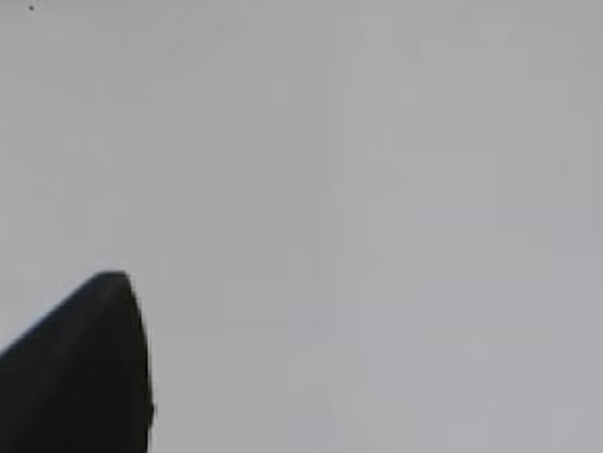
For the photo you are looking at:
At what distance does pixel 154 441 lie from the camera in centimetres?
35.1

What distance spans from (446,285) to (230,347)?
0.08 m

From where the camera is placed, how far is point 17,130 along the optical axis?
41.5 cm

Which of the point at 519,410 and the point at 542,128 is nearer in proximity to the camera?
the point at 519,410

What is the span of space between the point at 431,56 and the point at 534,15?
0.06 metres

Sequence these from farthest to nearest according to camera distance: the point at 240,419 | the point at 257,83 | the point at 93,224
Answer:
the point at 257,83, the point at 93,224, the point at 240,419

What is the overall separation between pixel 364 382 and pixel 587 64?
0.628ft

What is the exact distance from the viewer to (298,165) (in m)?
0.41

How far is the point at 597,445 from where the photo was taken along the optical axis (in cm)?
35.6

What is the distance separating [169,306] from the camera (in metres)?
0.38

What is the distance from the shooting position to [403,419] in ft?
1.18

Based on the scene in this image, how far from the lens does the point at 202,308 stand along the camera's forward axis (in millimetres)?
378

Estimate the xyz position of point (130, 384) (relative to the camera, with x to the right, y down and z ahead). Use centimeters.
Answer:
(-1.9, 1.7, 11.7)

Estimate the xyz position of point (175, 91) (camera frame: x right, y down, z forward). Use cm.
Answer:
(-5.3, -5.7, 43.0)

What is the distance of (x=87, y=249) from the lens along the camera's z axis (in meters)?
0.39

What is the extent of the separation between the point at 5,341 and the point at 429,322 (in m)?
0.15

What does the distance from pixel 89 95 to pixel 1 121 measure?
35 mm

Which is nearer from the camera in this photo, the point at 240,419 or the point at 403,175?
the point at 240,419

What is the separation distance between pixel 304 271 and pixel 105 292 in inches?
10.77

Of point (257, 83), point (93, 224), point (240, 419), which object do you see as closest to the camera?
point (240, 419)

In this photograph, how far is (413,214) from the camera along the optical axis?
0.40 m

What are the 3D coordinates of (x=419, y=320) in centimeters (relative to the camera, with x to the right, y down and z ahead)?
(4.4, 3.5, 37.9)

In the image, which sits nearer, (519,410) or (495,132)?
(519,410)
